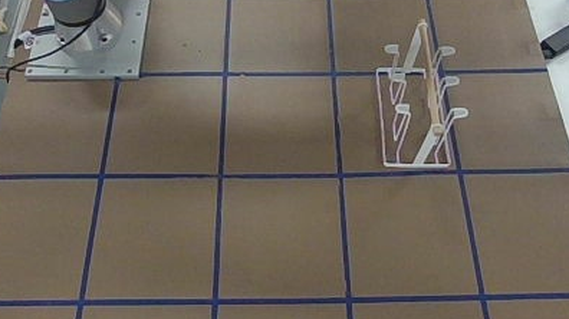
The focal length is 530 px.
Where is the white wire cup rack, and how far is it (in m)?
(415, 127), 1.115 m
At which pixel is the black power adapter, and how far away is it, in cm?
(551, 45), 127.9 cm
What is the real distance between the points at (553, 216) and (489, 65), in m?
0.349
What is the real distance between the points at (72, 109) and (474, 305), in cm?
88.5
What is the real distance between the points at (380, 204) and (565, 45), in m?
0.656
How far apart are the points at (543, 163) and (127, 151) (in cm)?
84.5
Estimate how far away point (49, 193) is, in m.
1.049
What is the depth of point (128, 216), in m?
1.025
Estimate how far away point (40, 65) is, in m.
1.177
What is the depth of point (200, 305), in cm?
94.2
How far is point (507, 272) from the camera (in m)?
0.964
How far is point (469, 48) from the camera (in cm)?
121.2
